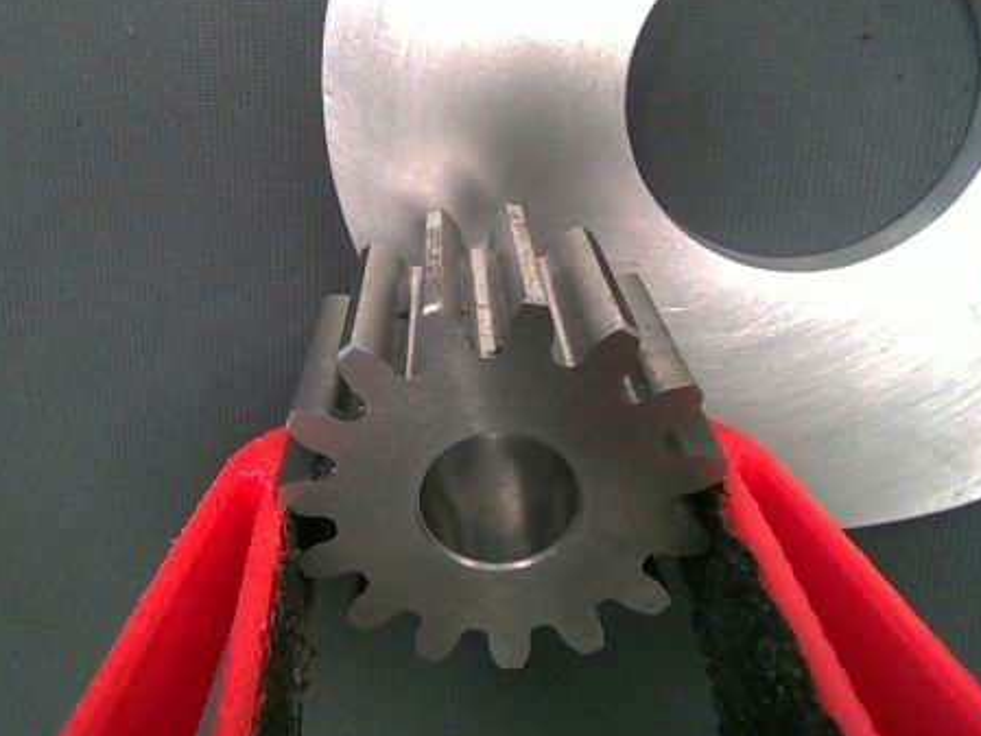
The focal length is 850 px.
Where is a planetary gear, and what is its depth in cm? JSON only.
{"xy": [468, 361], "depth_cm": 7.5}
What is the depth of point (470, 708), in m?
0.159
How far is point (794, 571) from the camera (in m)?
0.074
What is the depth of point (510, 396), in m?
0.075
